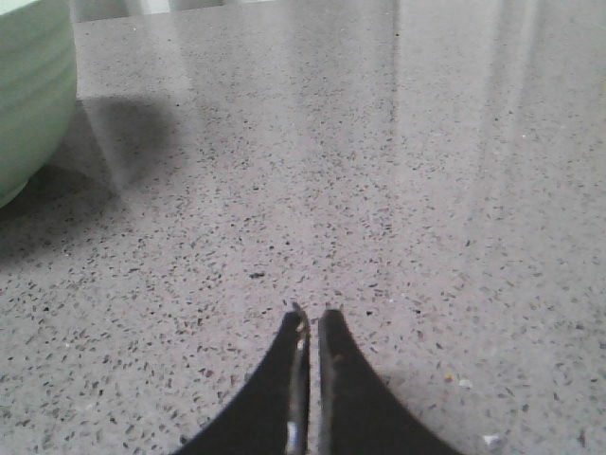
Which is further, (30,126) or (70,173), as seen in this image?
(70,173)

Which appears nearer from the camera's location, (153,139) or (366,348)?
(366,348)

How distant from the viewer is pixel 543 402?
0.467 ft

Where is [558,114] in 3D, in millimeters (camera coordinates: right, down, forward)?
(153, -63, 284)

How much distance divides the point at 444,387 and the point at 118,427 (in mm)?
104

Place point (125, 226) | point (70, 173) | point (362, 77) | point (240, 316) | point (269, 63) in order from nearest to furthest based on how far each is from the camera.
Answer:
point (240, 316) → point (125, 226) → point (70, 173) → point (362, 77) → point (269, 63)

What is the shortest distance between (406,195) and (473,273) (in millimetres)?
59

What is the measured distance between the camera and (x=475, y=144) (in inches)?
10.38

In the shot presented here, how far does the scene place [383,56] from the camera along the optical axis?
39.2cm

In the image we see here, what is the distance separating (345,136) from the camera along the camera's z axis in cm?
28.5

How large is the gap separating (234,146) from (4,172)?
0.398ft

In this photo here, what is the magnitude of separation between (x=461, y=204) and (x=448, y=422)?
11.1 cm

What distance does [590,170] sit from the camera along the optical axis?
0.235 metres

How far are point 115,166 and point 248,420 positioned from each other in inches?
9.51

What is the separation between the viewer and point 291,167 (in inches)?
10.32

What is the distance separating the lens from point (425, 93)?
32.5cm

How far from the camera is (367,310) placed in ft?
0.575

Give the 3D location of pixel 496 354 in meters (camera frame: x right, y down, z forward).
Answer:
(0.064, 0.046, 0.156)

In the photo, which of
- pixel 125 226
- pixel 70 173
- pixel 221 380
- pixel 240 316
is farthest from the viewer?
pixel 70 173

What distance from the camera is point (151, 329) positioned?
0.177 m

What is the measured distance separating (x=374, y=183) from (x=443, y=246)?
0.188ft

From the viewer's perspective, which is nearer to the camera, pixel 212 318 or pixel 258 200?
pixel 212 318

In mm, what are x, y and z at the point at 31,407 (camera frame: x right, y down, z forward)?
(-91, 63, 155)
